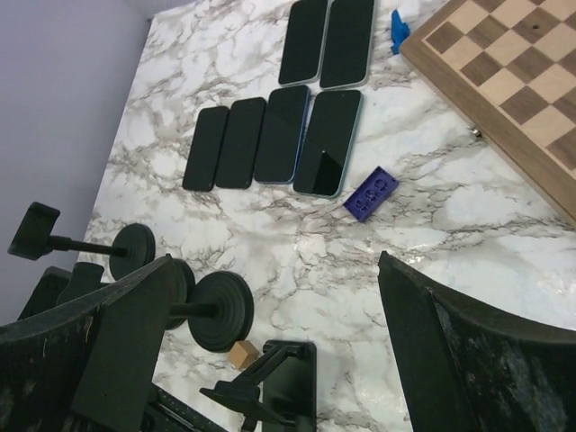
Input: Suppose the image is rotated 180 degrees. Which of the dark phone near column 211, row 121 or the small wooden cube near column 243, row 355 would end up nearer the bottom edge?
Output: the dark phone
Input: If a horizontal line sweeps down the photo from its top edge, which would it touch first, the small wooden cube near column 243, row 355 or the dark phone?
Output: the dark phone
